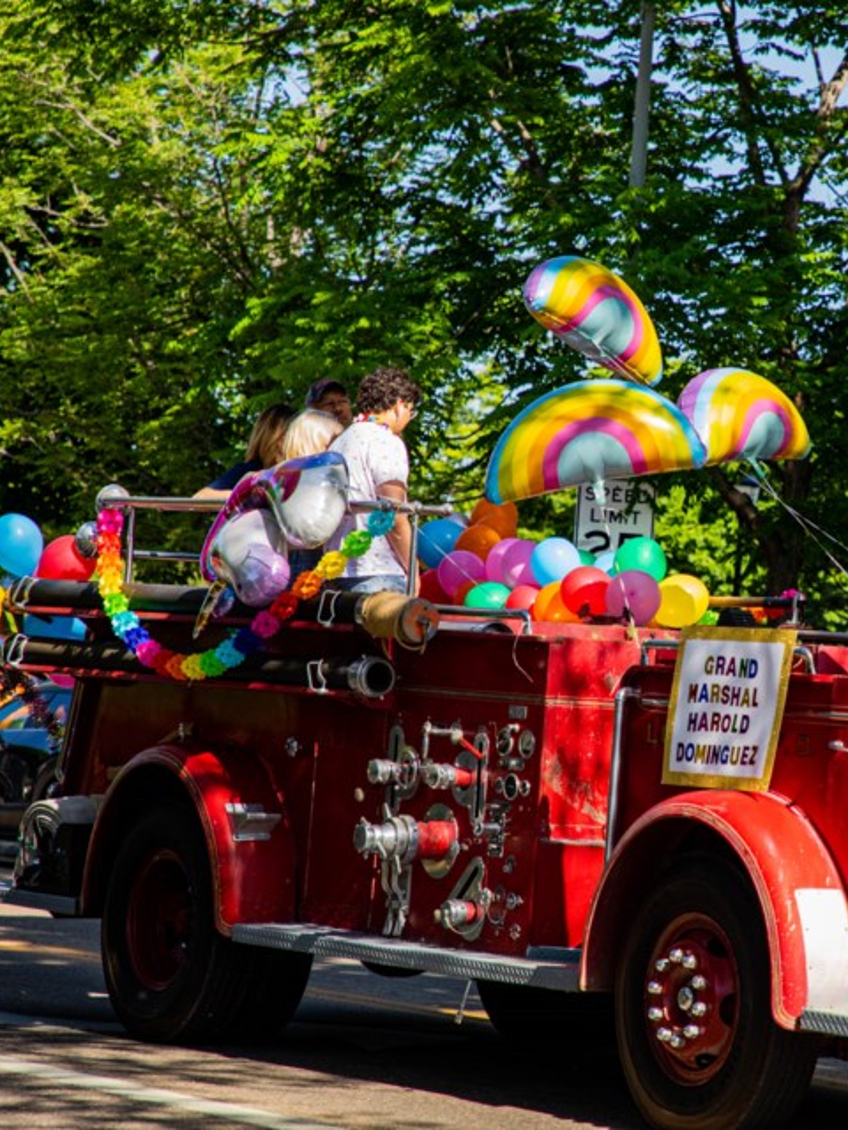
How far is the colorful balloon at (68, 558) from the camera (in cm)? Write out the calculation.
Edge pixels: (37, 566), (95, 566)
Physical size ≈ 27.4 cm
Size in the image = 95 - 37 = 58 px
Focal length ≈ 4260 px
Depth = focal length * physical size / size in the image = 4260 * 27.4 / 58 = 2012.5 cm
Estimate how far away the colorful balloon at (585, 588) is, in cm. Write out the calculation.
Edge pixels: (585, 565), (585, 617)
Physical size ≈ 20.6 cm
Size in the image = 617 - 565 = 52 px
Depth = focal length * physical size / size in the image = 4260 * 20.6 / 52 = 1687.6 cm
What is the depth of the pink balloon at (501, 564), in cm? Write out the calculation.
Edge pixels: (518, 538), (505, 584)
Physical size ≈ 21.1 cm
Size in the image = sqrt((518 - 505)^2 + (584 - 538)^2) = 48 px
Depth = focal length * physical size / size in the image = 4260 * 21.1 / 48 = 1872.6 cm
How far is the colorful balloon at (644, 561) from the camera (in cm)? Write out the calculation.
Edge pixels: (614, 559), (666, 559)
Physical size ≈ 22.9 cm
Size in the image = 666 - 614 = 52 px
Depth = focal length * physical size / size in the image = 4260 * 22.9 / 52 = 1876.0 cm
